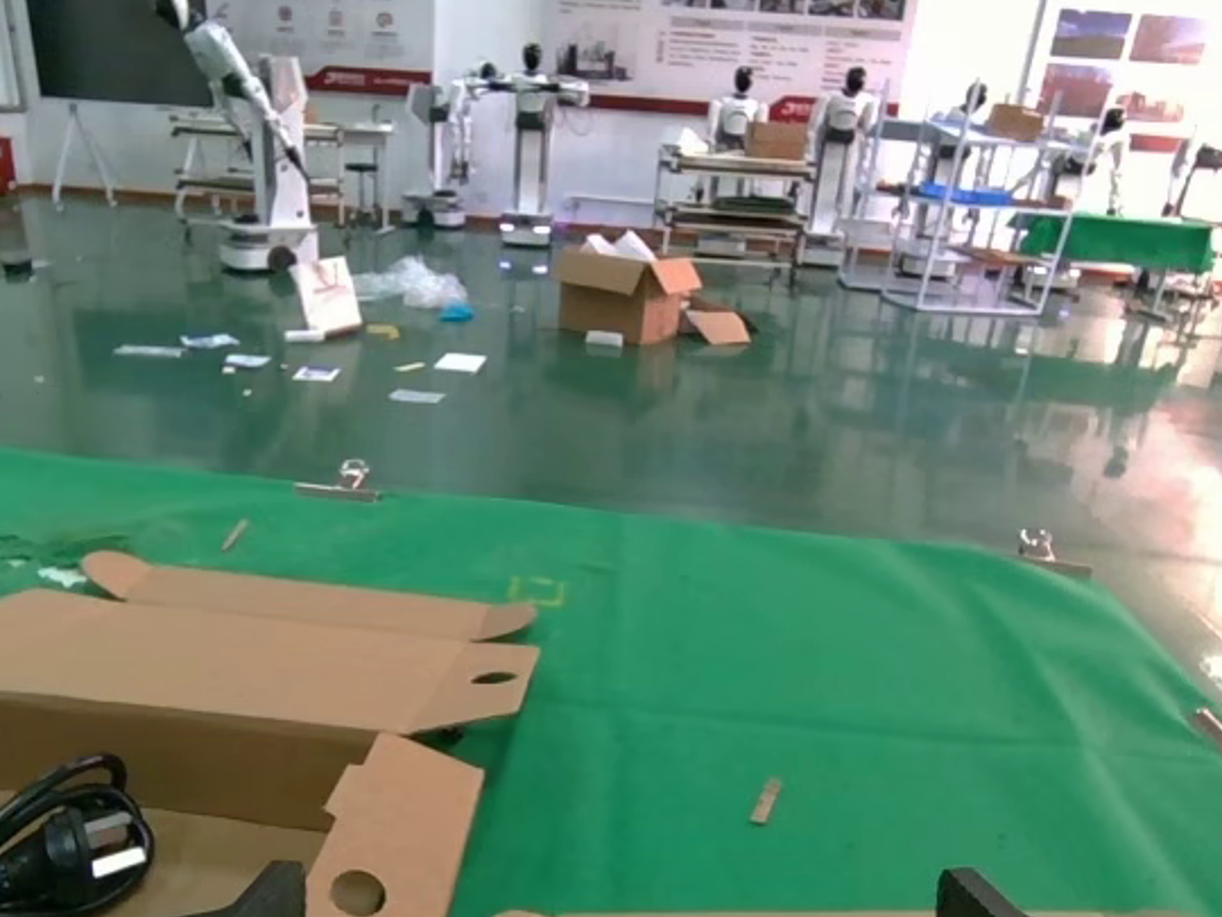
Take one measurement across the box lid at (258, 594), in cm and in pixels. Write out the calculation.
Actual size ≈ 29.9 cm
Endpoints: (83, 572), (523, 628)
Size in pixels = √((523 − 83)² + (628 − 572)²) = 444 px
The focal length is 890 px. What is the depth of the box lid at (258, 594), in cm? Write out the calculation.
Depth = focal length × actual size ÷ size in pixels = 890 × 29.9 ÷ 444 = 59.9 cm
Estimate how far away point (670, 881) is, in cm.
39.8
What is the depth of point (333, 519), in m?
0.715
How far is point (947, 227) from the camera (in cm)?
489.6
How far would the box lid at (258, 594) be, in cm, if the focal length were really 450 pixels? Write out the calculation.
Depth = focal length × actual size ÷ size in pixels = 450 × 29.9 ÷ 444 = 30.3 cm
